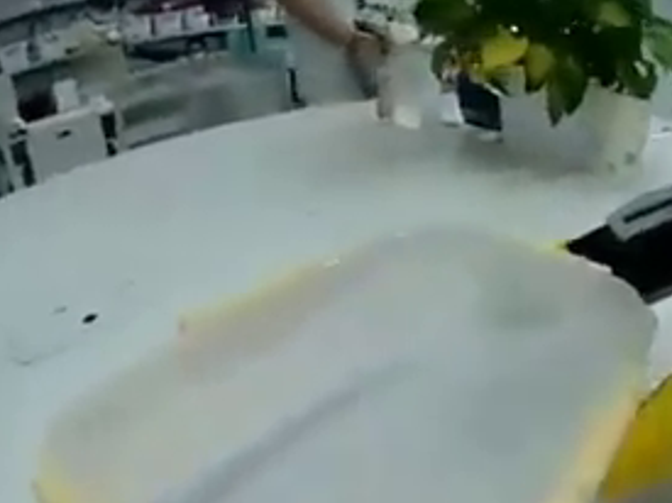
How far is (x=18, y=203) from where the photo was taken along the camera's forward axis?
2.236 feet

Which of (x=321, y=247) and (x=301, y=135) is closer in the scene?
(x=321, y=247)

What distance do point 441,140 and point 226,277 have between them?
0.502 meters

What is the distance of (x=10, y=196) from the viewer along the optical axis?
74.3 cm

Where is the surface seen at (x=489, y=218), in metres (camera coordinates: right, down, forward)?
(0.132, -0.033, 0.438)

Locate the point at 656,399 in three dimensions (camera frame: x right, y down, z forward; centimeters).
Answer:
(9.5, 3.7, 12.6)

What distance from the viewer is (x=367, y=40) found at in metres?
1.248

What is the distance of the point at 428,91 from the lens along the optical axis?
2.754 feet

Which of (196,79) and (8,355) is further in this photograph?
(196,79)

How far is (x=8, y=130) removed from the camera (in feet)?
7.596

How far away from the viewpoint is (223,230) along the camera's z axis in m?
0.436

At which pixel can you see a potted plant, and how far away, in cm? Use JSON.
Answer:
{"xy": [551, 23], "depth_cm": 50.5}

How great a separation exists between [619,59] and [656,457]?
553mm

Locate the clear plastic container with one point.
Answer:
[331,462]

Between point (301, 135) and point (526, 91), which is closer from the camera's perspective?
point (526, 91)

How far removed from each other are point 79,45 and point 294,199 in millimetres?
4482

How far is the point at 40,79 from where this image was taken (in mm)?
4389

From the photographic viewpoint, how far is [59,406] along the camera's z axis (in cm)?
22.9

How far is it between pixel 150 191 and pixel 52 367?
1.181ft
